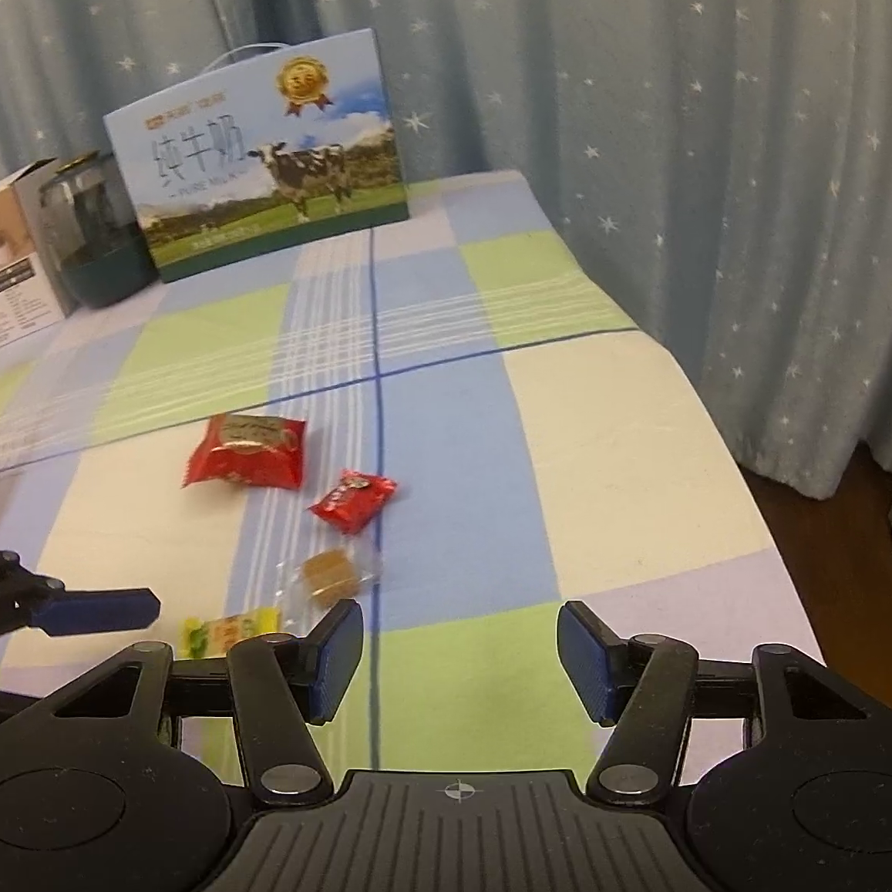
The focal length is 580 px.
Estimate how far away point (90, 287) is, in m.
0.514
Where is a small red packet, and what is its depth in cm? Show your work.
Location: (359, 496)
Endpoints: (338, 482), (374, 515)
Size in the image = sqrt((374 - 338)^2 + (515 - 482)^2) = 49 px
True size ≈ 2.3 cm
Distance = focal length * true size / size in the image = 580 * 2.3 / 49 = 27.2 cm
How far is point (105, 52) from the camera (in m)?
0.533
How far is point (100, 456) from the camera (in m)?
0.342
